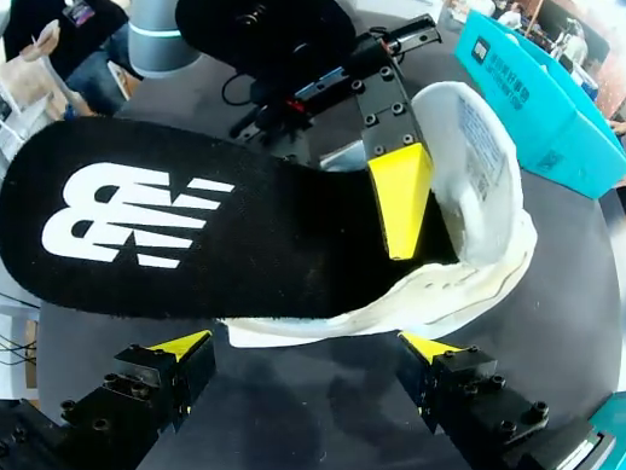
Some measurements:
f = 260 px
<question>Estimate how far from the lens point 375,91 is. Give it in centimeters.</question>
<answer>~9.9 centimeters</answer>
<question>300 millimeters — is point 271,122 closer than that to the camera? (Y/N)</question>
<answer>Y</answer>
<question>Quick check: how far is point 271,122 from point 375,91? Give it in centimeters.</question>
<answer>~6.3 centimeters</answer>
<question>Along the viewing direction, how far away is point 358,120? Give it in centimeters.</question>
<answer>~28.5 centimeters</answer>
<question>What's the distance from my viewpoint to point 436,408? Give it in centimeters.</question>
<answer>~6.1 centimeters</answer>
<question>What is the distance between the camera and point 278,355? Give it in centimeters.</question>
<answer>~18.0 centimeters</answer>
